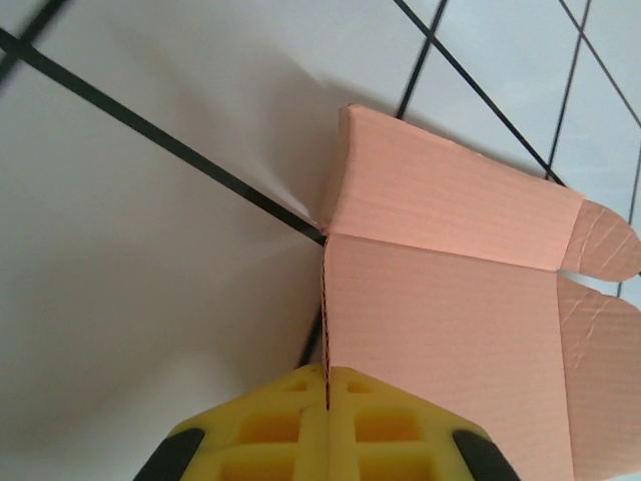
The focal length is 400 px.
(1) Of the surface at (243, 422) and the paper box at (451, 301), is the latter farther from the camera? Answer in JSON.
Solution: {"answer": true}
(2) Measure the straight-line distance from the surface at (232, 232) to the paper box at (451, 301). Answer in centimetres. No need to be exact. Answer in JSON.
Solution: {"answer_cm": 9}
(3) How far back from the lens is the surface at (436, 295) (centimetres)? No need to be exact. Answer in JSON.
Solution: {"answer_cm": 15}
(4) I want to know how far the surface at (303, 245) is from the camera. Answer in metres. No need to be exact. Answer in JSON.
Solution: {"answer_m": 0.12}
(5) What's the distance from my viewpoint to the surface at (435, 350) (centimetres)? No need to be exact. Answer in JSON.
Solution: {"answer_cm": 14}
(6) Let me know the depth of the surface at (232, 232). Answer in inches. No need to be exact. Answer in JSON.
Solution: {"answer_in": 4}
